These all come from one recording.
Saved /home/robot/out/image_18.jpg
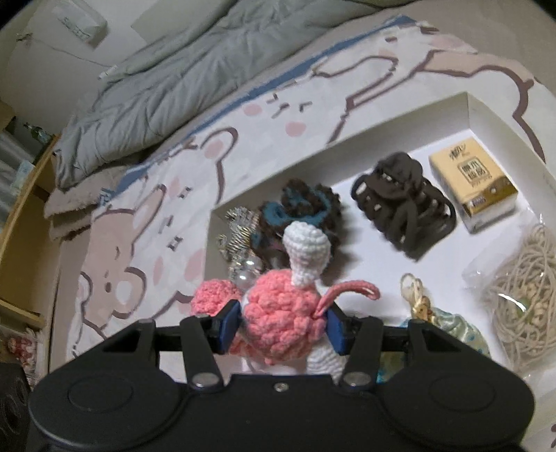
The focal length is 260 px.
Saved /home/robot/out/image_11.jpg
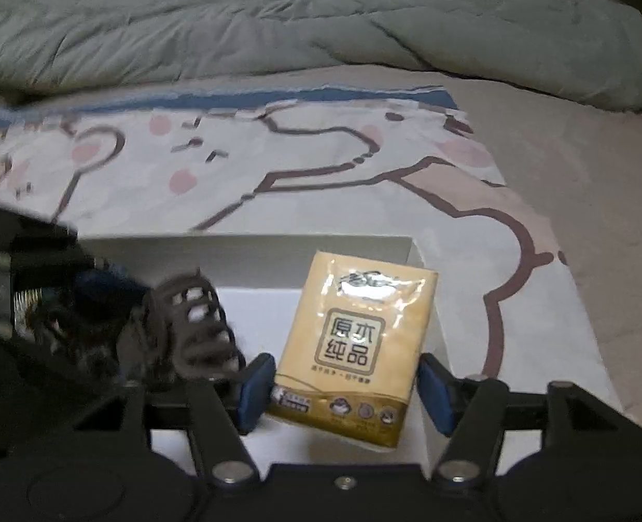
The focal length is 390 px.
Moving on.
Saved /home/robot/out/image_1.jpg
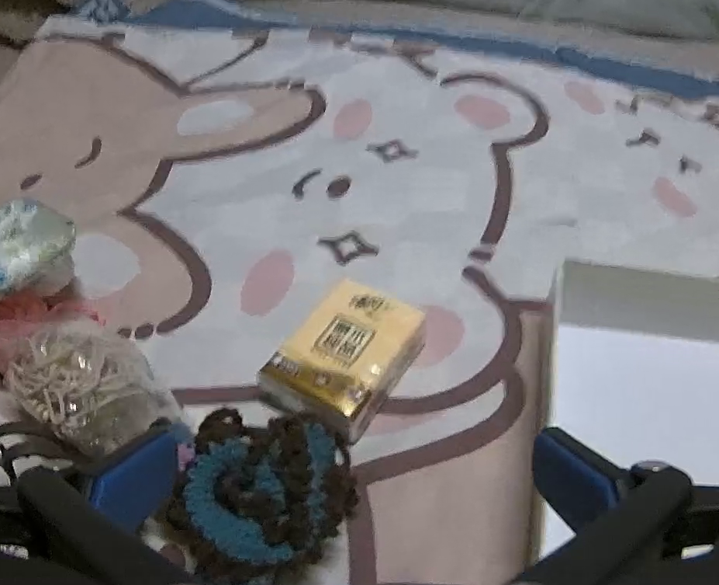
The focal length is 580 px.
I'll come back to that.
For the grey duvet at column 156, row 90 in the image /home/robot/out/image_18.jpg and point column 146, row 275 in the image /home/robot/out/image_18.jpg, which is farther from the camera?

the grey duvet at column 156, row 90 in the image /home/robot/out/image_18.jpg

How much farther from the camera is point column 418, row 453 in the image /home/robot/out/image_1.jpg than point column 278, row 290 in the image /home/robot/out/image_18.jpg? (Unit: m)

0.139 m

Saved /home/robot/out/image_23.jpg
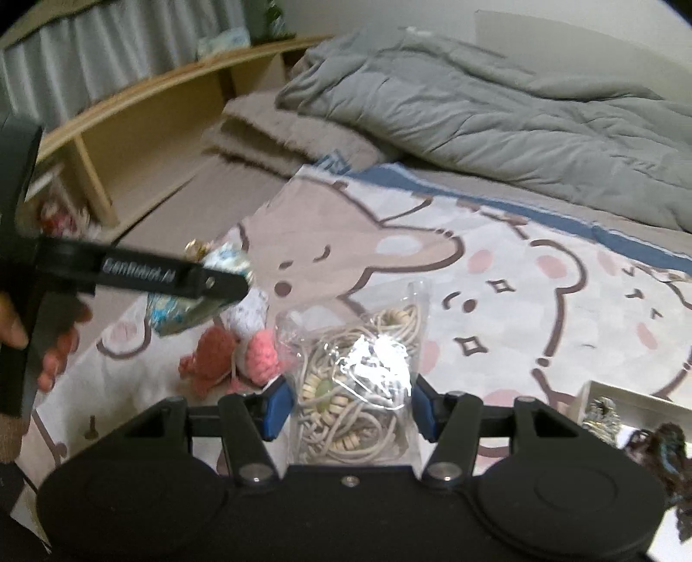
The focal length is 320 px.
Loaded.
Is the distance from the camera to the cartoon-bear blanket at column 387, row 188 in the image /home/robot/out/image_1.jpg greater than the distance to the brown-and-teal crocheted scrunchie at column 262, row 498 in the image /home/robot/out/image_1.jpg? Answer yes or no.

yes

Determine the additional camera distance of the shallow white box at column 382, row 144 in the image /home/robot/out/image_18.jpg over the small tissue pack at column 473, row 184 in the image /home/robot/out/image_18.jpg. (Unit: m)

about 0.069 m

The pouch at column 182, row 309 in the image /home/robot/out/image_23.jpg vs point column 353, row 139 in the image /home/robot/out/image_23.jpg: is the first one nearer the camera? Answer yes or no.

yes

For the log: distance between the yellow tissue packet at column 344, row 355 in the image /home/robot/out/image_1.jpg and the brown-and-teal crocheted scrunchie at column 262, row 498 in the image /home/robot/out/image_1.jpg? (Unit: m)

about 0.087 m

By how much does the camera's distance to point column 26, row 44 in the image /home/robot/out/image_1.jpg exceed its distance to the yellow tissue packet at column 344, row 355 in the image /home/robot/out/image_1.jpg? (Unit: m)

about 0.322 m

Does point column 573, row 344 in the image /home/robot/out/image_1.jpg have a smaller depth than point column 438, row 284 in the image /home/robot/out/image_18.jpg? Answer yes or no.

no

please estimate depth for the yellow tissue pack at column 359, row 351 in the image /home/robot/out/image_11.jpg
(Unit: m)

about 0.125 m

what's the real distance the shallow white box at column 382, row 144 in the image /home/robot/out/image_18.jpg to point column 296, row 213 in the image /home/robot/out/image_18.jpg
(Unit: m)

about 0.114 m

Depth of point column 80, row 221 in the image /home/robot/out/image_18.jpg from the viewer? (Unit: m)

about 0.698 m

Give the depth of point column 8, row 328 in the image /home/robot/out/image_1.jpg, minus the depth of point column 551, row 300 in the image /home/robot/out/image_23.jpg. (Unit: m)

-0.067 m

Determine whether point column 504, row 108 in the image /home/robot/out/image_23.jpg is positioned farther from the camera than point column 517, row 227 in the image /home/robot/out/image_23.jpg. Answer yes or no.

yes

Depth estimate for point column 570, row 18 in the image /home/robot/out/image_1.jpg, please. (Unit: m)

about 0.603 m

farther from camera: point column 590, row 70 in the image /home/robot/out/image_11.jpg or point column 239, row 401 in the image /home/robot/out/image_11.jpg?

point column 590, row 70 in the image /home/robot/out/image_11.jpg

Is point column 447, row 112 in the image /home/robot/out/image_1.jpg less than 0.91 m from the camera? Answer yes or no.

yes

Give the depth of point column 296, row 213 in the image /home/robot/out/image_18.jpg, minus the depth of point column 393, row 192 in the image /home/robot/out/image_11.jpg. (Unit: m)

-0.139 m

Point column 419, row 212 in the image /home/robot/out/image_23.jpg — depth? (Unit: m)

about 0.491 m

